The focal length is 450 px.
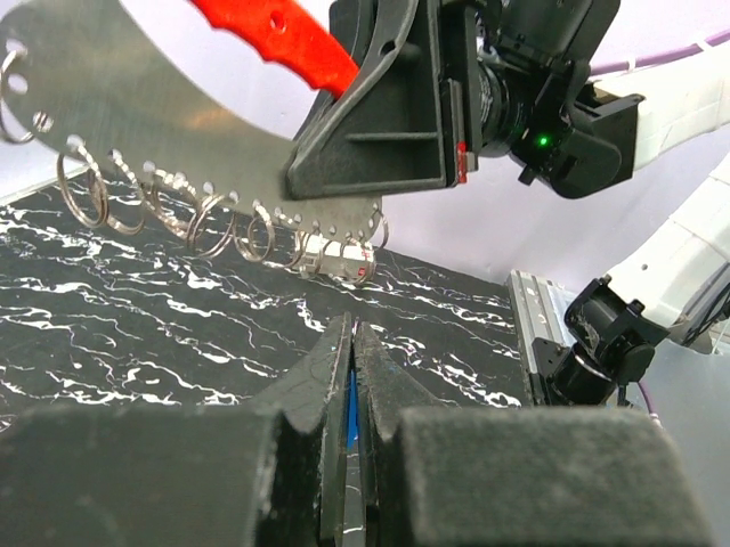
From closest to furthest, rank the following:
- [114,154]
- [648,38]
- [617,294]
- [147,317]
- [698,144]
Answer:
[114,154] < [617,294] < [147,317] < [648,38] < [698,144]

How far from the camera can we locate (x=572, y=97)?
279 mm

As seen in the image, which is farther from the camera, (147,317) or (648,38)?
(648,38)

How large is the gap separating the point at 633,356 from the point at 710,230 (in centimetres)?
13.7

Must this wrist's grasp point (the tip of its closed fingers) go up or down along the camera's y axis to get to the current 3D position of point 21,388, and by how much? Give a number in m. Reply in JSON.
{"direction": "down", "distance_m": 0.074}

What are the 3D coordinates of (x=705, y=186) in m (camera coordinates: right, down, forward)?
(0.343, -0.089, 0.435)

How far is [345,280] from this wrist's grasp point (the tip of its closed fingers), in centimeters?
48.2

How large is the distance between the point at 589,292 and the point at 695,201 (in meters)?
0.131

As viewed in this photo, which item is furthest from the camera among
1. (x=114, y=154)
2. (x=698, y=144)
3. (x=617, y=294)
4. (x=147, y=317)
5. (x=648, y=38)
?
(x=698, y=144)

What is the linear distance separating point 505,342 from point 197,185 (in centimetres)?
53.8

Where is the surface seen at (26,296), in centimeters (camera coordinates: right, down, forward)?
(-34.0, 2.1, 45.5)

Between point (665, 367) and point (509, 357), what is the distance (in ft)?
0.881

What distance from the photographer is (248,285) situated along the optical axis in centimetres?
56.6

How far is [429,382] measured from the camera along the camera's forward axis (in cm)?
50.0

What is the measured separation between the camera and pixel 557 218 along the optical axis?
0.730 m

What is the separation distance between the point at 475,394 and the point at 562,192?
273 millimetres

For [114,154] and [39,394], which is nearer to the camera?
[114,154]

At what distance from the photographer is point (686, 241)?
42.4 cm

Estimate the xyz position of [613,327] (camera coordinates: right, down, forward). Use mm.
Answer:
(254, 51, 440)

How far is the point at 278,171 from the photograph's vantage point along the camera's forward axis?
0.561 ft

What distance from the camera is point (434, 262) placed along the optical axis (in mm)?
801

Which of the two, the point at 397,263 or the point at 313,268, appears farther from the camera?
the point at 397,263

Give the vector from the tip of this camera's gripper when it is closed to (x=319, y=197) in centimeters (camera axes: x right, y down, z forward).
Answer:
(-1.3, -5.1, 3.2)

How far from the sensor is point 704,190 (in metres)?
0.433

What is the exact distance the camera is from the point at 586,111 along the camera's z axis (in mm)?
284

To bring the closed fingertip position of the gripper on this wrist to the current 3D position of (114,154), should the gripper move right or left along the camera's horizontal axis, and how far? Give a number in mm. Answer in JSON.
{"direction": "left", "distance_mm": 67}

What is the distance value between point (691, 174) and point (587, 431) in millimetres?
817
